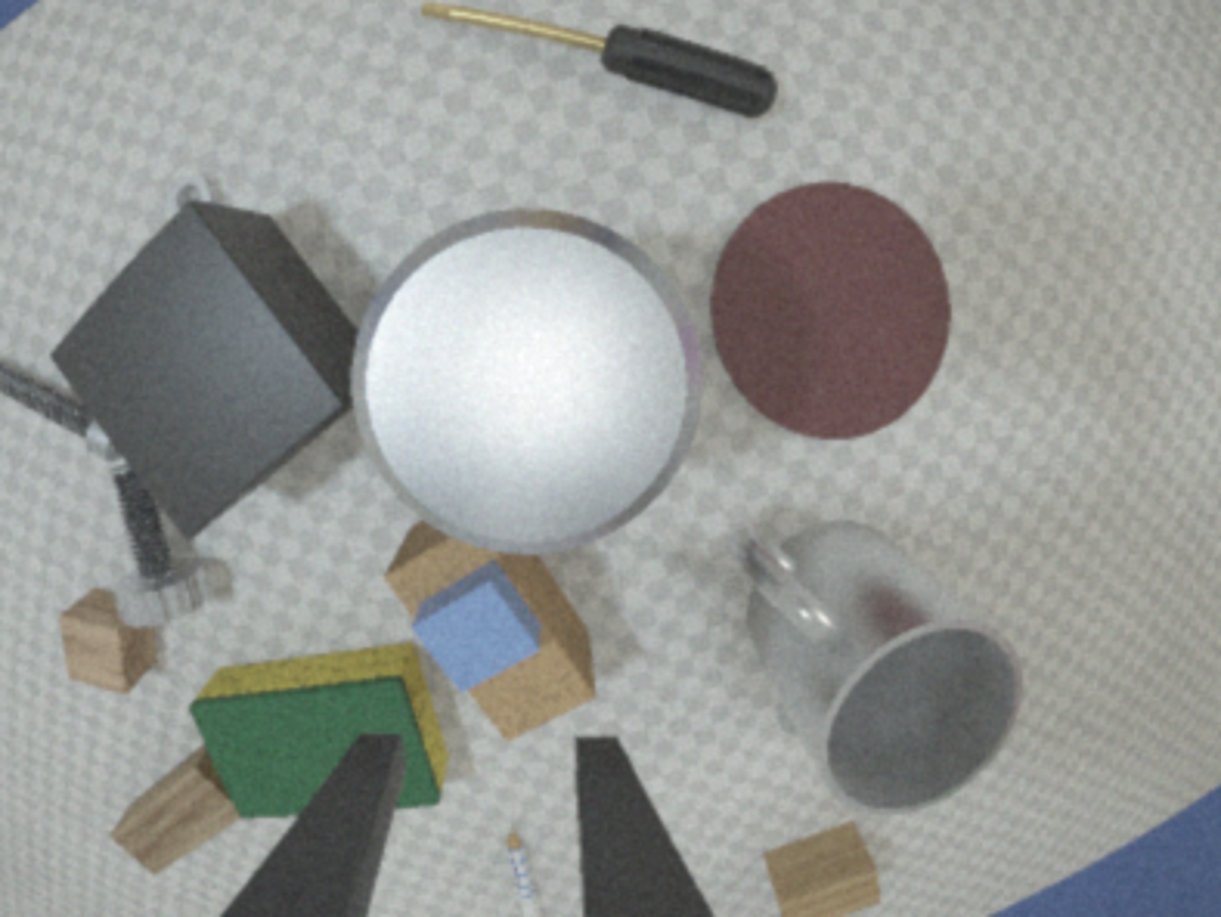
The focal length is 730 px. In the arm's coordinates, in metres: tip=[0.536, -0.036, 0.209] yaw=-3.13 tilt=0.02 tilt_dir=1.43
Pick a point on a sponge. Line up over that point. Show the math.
Sponge: at (314, 720)
Where the gripper would land: (520, 494)
Gap right in the picture ≈ -0.078 m
Gap up in the picture ≈ -0.077 m
Picture right, in the arm's axes = (cos(yaw), sin(yaw)) = (cos(-3.13), sin(-3.13)) = (-1.000, -0.012)
Picture up, in the arm's axes = (-sin(yaw), cos(yaw)) = (0.012, -1.000)
Move = gap right × picture right + gap up × picture up = -0.078 × (-1.000, -0.012) + (-0.077) × (0.012, -1.000) = (0.077, 0.078) m
Target = tip + move = (0.536, -0.036) + (0.077, 0.078) = (0.613, 0.042) m
Length of the move = √(0.077² + 0.078²) = 0.110 m
Already lined up (within 0.02 m)? 0.110 ≥ 0.02, so no
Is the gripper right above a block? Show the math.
Block: at (478, 627)
Where the gripper would land: (520, 494)
Gap right in the picture ≈ -0.010 m
Gap up in the picture ≈ -0.019 m
Picture right, in the arm's axes = (cos(yaw), sin(yaw)) = (cos(-3.13), sin(-3.13)) = (-1.000, -0.012)
Picture up, in the arm's axes = (-sin(yaw), cos(yaw)) = (0.012, -1.000)
Move = gap right × picture right + gap up × picture up = -0.010 × (-1.000, -0.012) + (-0.019) × (0.012, -1.000) = (0.010, 0.019) m
Target = tip + move = (0.536, -0.036) + (0.010, 0.019) = (0.546, -0.017) m
Length of the move = √(0.010² + 0.019²) = 0.021 m
Lined up (within 0.02 m)? 0.021 ≥ 0.02, so no
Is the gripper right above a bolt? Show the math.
Bolt: at (156, 574)
Where the gripper would land: (520, 494)
Gap right in the picture ≈ -0.137 m
Gap up in the picture ≈ -0.022 m
Picture right, in the arm's axes = (cos(yaw), sin(yaw)) = (cos(-3.13), sin(-3.13)) = (-1.000, -0.012)
Picture up, in the arm's axes = (-sin(yaw), cos(yaw)) = (0.012, -1.000)
Move = gap right × picture right + gap up × picture up = -0.137 × (-1.000, -0.012) + (-0.022) × (0.012, -1.000) = (0.137, 0.024) m
Target = tip + move = (0.536, -0.036) + (0.137, 0.024) = (0.673, -0.012) m
Length of the move = √(0.137² + 0.024²) = 0.139 m
Lined up (within 0.02 m)? 0.139 ≥ 0.02, so no
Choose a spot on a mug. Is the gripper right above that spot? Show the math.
Mug: at (909, 698)
Where the gripper would land: (520, 494)
Gap right in the picture ≈ 0.147 m
Gap up in the picture ≈ -0.068 m
Picture right, in the arm's axes = (cos(yaw), sin(yaw)) = (cos(-3.13), sin(-3.13)) = (-1.000, -0.012)
Picture up, in the arm's axes = (-sin(yaw), cos(yaw)) = (0.012, -1.000)
Move = gap right × picture right + gap up × picture up = 0.147 × (-1.000, -0.012) + (-0.068) × (0.012, -1.000) = (-0.148, 0.066) m
Target = tip + move = (0.536, -0.036) + (-0.148, 0.066) = (0.388, 0.030) m
Length of the move = √((-0.148)² + 0.066²) = 0.162 m
Lined up (within 0.02 m)? 0.162 ≥ 0.02, so no
